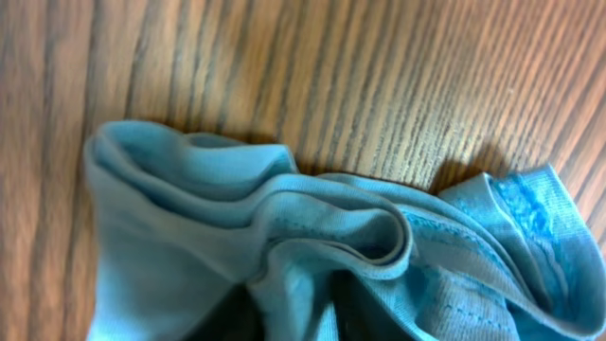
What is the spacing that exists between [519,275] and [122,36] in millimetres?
130

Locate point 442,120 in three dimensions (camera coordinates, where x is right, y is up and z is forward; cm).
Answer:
(4.5, 1.5, 9.6)

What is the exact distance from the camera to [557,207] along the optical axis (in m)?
0.086

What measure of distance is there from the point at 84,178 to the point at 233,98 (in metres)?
0.048

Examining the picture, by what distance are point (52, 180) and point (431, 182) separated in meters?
0.115

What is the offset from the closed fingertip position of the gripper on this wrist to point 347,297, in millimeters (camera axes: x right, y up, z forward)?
(11, 5, -23)

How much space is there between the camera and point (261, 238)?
3.27 inches

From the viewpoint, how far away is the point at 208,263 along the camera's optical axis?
8.5 centimetres

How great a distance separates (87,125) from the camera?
3.28 inches

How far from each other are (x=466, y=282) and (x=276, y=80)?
76mm

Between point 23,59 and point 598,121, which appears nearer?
point 23,59

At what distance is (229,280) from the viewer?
0.085 metres

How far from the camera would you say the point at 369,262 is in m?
0.081

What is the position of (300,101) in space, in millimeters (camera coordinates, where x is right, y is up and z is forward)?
(0, 19, 89)

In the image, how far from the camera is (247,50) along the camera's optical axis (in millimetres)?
83

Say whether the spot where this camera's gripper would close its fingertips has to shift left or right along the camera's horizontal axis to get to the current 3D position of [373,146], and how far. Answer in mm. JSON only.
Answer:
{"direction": "right", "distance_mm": 23}

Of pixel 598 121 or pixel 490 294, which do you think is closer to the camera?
pixel 490 294

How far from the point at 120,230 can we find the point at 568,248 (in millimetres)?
127

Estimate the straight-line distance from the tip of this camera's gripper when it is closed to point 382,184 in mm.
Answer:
40

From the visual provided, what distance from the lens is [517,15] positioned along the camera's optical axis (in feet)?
0.293

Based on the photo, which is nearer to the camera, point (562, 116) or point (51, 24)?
point (51, 24)

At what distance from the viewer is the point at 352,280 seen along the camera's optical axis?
79 millimetres

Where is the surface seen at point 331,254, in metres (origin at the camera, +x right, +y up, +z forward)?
(0.008, -0.022, 0.081)

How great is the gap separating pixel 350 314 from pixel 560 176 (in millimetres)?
94
